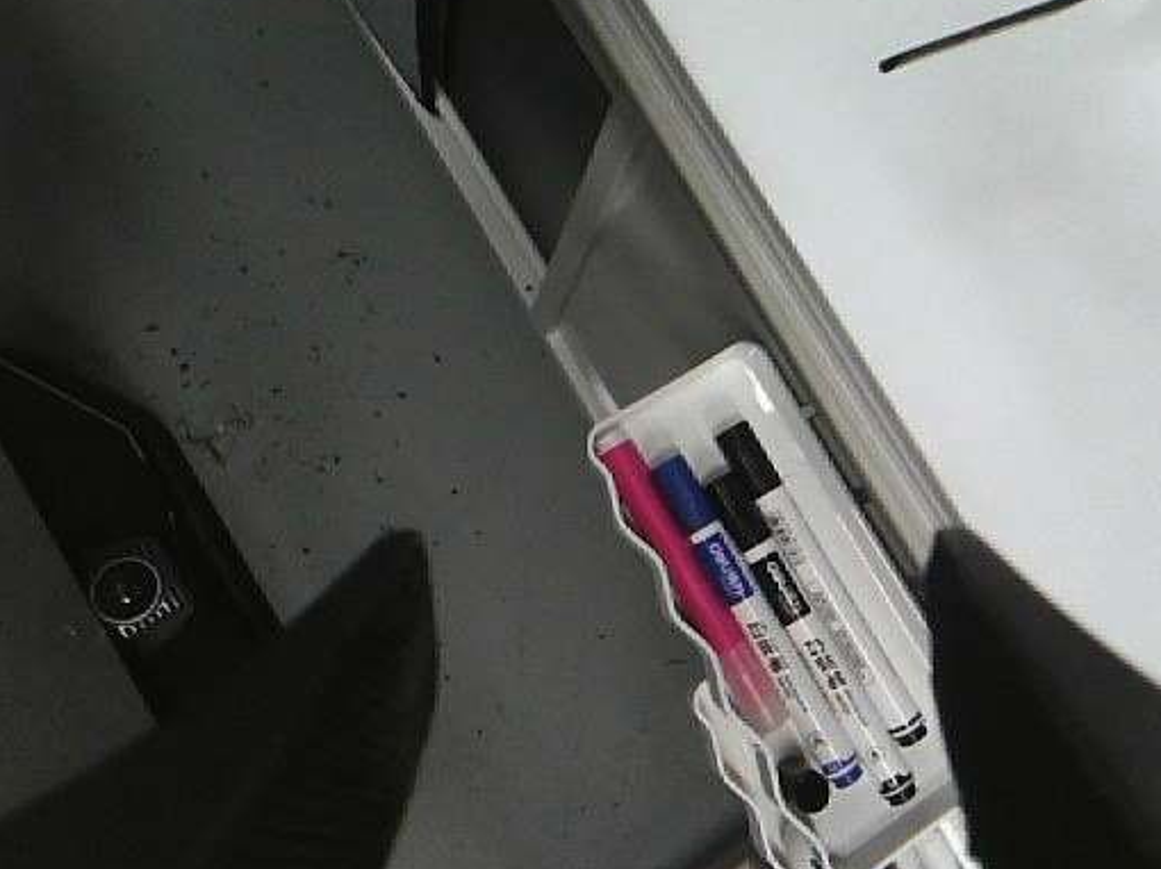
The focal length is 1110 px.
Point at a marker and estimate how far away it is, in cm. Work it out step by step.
Position in the image: (720, 558)
Opposite edges: (663, 462), (849, 783)
Size in the image = sqrt((849 - 663)^2 + (783 - 462)^2) = 371 px
True size: about 14.2 cm
Distance from the camera = focal length * true size / size in the image = 1110 * 14.2 / 371 = 42.5 cm
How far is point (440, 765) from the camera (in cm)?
100.9
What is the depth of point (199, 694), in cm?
86.7
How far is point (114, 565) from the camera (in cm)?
82.6
